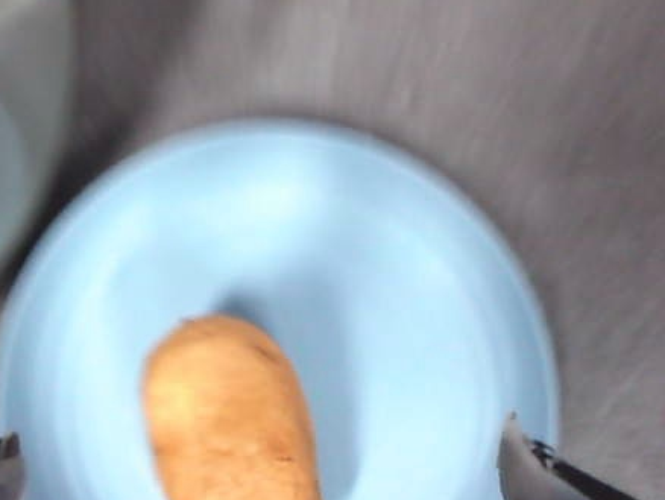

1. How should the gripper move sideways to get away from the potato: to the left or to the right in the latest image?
Right
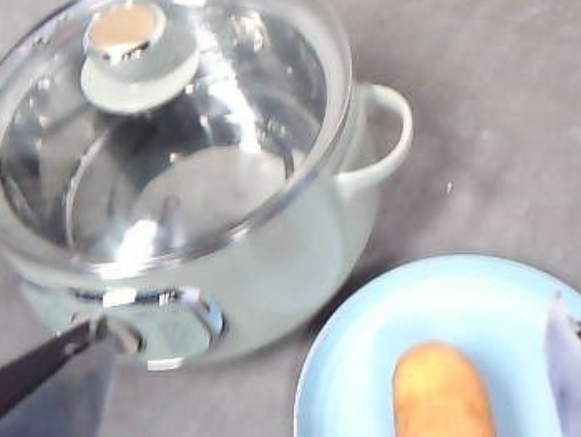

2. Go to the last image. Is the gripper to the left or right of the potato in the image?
Left
